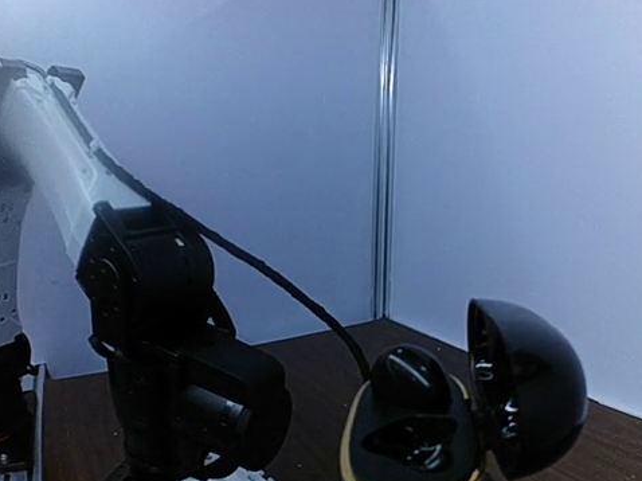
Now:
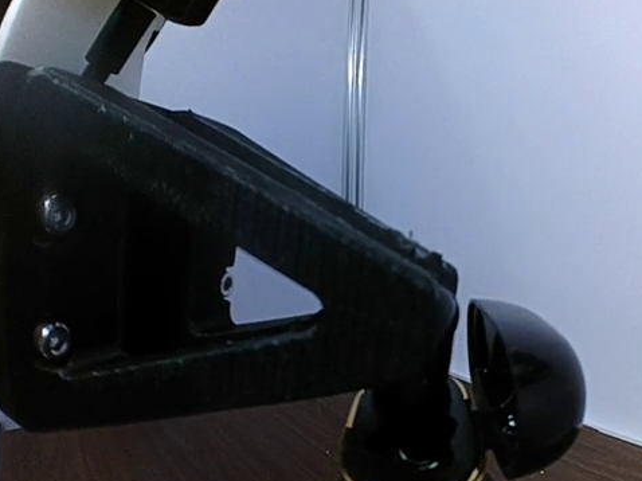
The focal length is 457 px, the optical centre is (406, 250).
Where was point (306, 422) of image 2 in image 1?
[327, 381]
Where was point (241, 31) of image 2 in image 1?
[278, 38]
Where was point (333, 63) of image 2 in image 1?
[362, 68]
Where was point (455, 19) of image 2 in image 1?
[470, 26]
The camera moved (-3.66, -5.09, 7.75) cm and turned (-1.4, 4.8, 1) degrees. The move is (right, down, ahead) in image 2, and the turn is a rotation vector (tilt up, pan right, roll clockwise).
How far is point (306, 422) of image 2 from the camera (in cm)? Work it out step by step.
In image 1: (327, 381)
Lens distortion: too large to triangulate
Estimated depth ≈ 59.3 cm
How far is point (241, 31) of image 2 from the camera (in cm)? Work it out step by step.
In image 1: (278, 38)
Lens distortion: too large to triangulate
Estimated depth ≈ 68.5 cm
